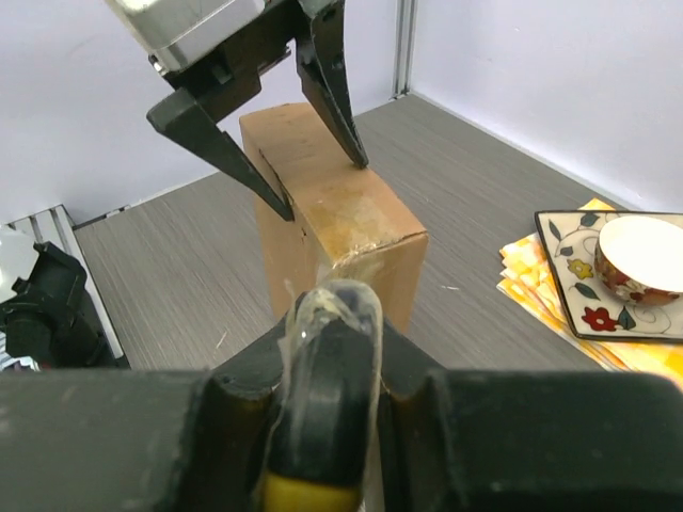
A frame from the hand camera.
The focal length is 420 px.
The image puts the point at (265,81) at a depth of 760 millimeters.
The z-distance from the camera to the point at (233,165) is 233 millimeters.
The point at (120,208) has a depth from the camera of 697 millimeters.
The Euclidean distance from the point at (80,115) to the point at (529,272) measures 678 millimeters.
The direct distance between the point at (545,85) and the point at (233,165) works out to 650 millimeters.
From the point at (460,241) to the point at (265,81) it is 459 millimeters.
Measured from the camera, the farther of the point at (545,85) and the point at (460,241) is the point at (545,85).
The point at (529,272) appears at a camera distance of 539 millimeters.
